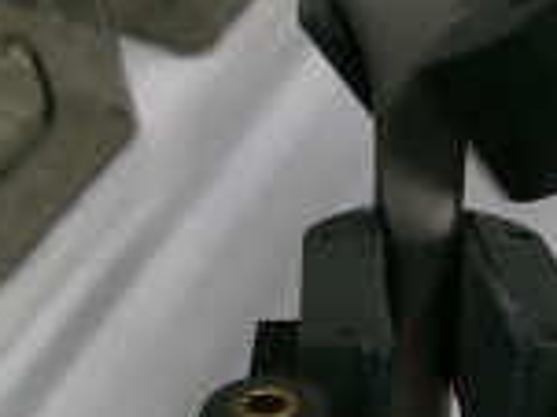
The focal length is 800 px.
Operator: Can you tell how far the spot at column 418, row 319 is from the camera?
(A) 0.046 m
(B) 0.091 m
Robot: B
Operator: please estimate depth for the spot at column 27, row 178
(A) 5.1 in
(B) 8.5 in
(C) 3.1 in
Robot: B
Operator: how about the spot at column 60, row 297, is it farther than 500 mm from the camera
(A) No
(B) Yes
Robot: A
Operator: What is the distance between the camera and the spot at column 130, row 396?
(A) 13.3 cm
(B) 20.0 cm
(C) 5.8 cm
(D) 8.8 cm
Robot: B
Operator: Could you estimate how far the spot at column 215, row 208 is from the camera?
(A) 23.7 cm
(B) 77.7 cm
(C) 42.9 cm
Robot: A
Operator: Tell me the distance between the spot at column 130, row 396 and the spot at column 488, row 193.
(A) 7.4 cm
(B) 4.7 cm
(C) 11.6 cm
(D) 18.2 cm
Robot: C
